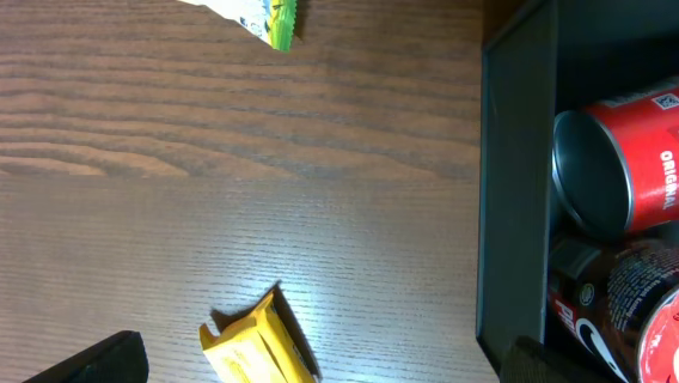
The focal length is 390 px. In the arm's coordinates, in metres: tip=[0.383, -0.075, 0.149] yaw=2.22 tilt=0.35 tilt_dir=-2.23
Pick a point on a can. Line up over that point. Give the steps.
Can: pixel (626, 141)
Going straight down, the gripper lands at: (342, 238)
Gap right in the picture: about 0.124 m
Gap up in the picture: about 0.057 m
Picture right, in the arm's axes = (cos(yaw), sin(yaw)) = (cos(2.22), sin(2.22)) = (-0.605, 0.797)
Picture up, in the arm's axes = (-sin(yaw), cos(yaw)) = (-0.797, -0.605)
Move = gap right * picture right + gap up * picture up = 0.124 * (-0.605, 0.797) + 0.057 * (-0.797, -0.605) = (-0.120, 0.064) m
Goal = tip + move = (0.383, -0.075) + (-0.120, 0.064) = (0.263, -0.011) m
Length of the move = sqrt((-0.120)^2 + 0.064^2) = 0.136 m
Lined up to begin with (within 0.02 m)? 0.136 >= 0.02, so no
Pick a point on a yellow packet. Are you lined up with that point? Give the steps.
Yellow packet: pixel (255, 359)
Going straight down, the gripper lands at: (342, 238)
Gap right in the picture: about -0.053 m
Gap up in the picture: about -0.074 m
Picture right, in the arm's axes = (cos(yaw), sin(yaw)) = (cos(2.22), sin(2.22)) = (-0.605, 0.797)
Picture up, in the arm's axes = (-sin(yaw), cos(yaw)) = (-0.797, -0.605)
Move = gap right * picture right + gap up * picture up = -0.053 * (-0.605, 0.797) + (-0.074) * (-0.797, -0.605) = (0.091, 0.003) m
Goal = tip + move = (0.383, -0.075) + (0.091, 0.003) = (0.474, -0.072) m
Length of the move = sqrt(0.091^2 + 0.003^2) = 0.091 m
Lined up (within 0.02 m)? 0.091 >= 0.02, so no
